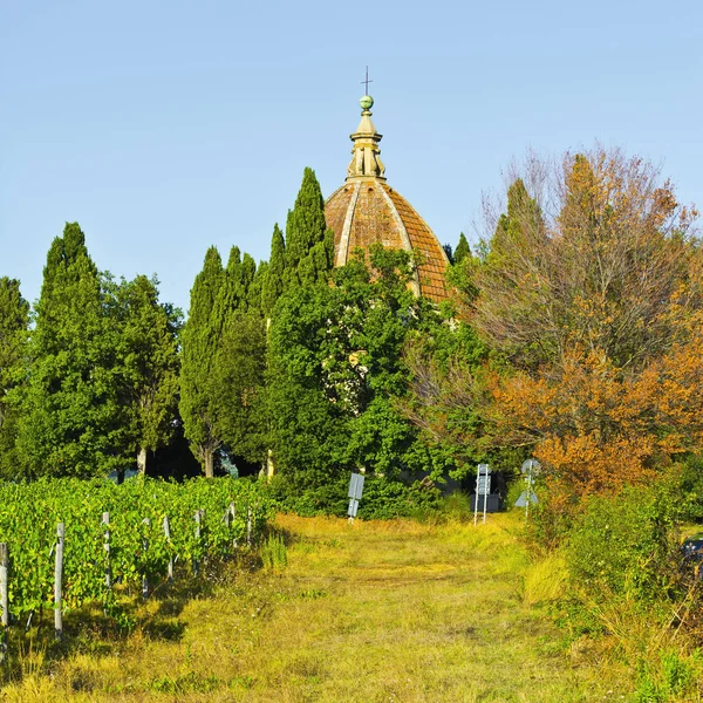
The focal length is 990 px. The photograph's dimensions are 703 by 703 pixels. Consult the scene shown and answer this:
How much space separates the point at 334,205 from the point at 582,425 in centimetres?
3349

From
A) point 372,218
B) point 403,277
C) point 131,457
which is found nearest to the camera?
point 403,277

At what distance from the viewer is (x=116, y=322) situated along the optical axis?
151ft

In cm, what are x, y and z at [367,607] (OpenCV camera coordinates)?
(27, 440, 1709)

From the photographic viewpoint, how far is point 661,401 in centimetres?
2473

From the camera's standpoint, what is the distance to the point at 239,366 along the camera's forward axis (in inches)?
1596

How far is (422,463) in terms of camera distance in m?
33.6

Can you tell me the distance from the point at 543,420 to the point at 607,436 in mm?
1698

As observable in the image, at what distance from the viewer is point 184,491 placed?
2652cm

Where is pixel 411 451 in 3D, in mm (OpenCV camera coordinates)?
(2046, 3397, 33719)

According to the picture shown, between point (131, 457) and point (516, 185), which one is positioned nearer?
point (516, 185)

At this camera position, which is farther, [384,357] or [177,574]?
[384,357]

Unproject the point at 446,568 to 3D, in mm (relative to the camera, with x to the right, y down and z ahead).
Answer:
(2132, 4853, 22203)

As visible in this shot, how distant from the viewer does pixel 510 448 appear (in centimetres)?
3158

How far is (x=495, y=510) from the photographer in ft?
118

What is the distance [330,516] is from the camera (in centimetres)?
3359

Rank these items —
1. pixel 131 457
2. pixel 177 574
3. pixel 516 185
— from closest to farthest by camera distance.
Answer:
pixel 177 574, pixel 516 185, pixel 131 457

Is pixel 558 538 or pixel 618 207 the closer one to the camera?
pixel 558 538

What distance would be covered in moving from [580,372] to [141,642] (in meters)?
14.6

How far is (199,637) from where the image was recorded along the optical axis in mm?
14445

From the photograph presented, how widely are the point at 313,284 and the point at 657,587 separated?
25446mm

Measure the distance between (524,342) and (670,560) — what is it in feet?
51.0

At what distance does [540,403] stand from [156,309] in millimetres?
27110
